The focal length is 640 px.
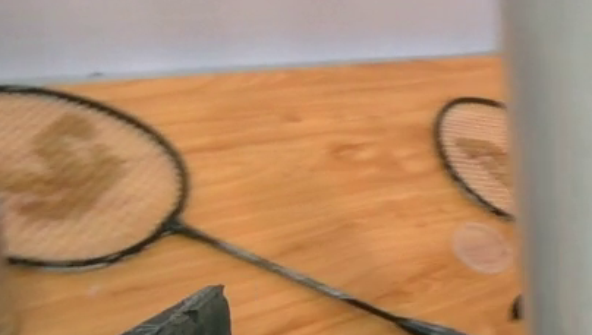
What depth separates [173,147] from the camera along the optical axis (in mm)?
652

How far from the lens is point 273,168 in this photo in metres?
0.661

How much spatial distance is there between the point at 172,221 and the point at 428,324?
238mm

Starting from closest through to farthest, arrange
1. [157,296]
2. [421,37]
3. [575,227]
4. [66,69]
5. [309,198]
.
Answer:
1. [575,227]
2. [157,296]
3. [309,198]
4. [66,69]
5. [421,37]

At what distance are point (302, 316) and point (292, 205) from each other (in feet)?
0.425

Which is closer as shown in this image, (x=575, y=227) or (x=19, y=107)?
(x=575, y=227)

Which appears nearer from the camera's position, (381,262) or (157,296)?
(157,296)

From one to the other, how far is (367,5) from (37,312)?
527 mm

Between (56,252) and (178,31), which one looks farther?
(178,31)

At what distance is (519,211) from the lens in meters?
0.199

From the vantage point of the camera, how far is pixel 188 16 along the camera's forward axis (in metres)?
0.722

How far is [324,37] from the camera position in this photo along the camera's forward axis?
822 mm

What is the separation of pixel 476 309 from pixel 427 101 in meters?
0.330

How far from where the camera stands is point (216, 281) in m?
0.543

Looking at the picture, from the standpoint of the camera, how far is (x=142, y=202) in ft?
1.926

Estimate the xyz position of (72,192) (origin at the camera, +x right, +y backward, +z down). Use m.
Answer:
(-0.184, -0.579, 0.023)

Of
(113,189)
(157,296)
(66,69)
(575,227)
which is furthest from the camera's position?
(66,69)

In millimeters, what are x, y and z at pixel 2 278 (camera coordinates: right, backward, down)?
(-176, -421, 69)

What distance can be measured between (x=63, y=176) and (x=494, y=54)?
65.0 centimetres

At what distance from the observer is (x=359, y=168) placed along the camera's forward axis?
69.1 centimetres

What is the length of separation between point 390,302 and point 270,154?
0.208 m

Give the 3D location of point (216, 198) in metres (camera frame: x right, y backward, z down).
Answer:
(-0.072, -0.616, 0.030)

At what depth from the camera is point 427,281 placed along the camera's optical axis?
0.589 metres
